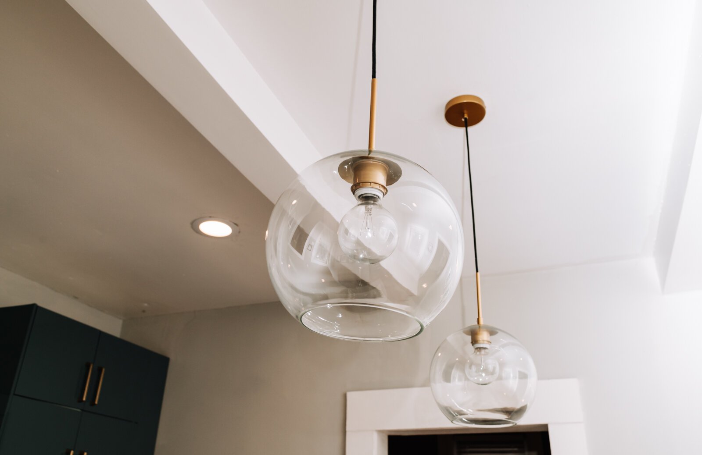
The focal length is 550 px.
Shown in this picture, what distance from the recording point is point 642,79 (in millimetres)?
1294

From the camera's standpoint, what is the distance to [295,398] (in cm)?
246

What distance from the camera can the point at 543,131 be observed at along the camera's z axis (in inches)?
58.6

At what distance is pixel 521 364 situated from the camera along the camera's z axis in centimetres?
100

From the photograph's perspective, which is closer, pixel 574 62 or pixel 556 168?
pixel 574 62

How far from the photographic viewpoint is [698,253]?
1.72 m

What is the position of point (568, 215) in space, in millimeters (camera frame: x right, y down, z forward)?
(731, -42, 1858)

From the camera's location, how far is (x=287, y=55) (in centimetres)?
129

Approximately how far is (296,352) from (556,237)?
126cm

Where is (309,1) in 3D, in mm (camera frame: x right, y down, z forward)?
(-85, -470, 1146)

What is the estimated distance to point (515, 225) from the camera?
194cm

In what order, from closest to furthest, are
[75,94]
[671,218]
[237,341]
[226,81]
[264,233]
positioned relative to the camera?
1. [226,81]
2. [75,94]
3. [671,218]
4. [264,233]
5. [237,341]

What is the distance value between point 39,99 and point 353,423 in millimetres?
1622

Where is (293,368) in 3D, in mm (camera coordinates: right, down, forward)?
(-265, 647, 2533)

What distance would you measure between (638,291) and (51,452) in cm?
232

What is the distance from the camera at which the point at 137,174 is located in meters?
1.77

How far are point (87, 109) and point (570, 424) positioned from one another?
1.86m

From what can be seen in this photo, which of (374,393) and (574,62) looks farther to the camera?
(374,393)

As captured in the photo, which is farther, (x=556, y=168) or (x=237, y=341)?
(x=237, y=341)

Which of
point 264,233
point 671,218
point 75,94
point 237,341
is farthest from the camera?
point 237,341

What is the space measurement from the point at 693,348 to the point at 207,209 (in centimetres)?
177

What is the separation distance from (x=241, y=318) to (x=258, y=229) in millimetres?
834

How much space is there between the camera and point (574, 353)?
2.06 metres
